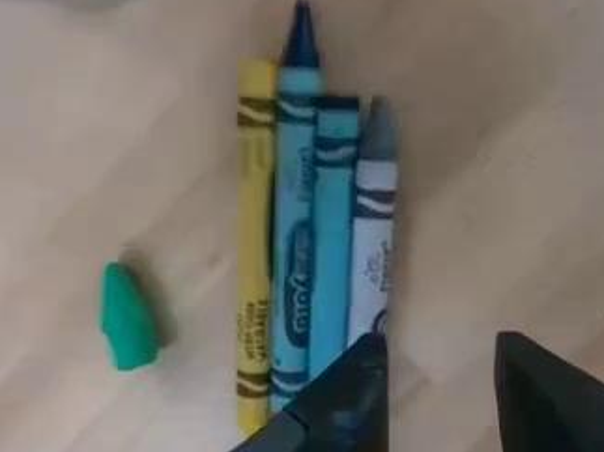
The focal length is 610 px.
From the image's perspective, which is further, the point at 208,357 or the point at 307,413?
the point at 208,357

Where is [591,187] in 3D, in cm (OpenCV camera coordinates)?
(5.7, -0.8, 11.3)

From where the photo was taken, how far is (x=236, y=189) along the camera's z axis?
130mm

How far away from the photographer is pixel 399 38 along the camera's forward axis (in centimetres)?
11.7

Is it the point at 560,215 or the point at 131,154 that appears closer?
the point at 560,215

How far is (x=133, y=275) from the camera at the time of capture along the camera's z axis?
142mm

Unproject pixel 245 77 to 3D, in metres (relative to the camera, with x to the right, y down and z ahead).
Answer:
(-0.010, -0.028, 0.121)

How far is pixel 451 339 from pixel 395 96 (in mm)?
52

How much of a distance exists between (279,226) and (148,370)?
0.05 m

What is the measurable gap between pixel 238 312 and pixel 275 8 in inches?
2.42

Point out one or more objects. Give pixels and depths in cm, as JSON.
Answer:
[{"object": "green stub", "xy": [129, 316], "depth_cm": 13.9}]

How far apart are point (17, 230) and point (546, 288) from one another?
11.8 centimetres

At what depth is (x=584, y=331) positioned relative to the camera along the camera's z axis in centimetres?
11.9

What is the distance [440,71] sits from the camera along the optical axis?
0.382 ft

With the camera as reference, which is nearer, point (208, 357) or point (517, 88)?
point (517, 88)

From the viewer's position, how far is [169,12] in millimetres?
128

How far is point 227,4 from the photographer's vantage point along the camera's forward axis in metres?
0.12

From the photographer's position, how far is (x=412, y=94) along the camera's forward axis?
11.9 cm
